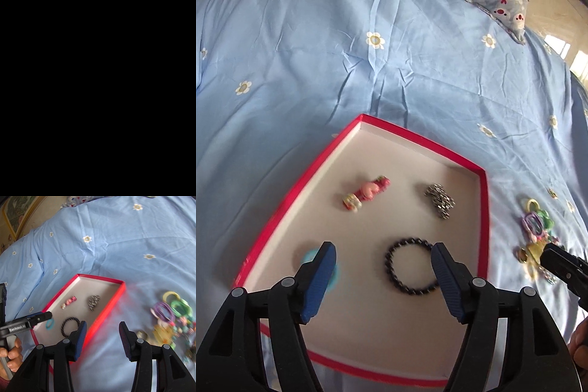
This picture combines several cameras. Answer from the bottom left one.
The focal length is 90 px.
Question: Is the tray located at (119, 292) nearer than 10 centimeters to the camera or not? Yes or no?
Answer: no

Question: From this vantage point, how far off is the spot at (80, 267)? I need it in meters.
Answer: Close to 0.484 meters.

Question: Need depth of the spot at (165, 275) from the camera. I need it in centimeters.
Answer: The spot at (165, 275) sits about 19.9 centimeters away.

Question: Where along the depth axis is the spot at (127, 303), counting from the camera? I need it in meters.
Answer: That's 0.211 meters.

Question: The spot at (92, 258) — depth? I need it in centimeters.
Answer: Close to 46.1 centimeters.

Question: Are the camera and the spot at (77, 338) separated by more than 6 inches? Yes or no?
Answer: no

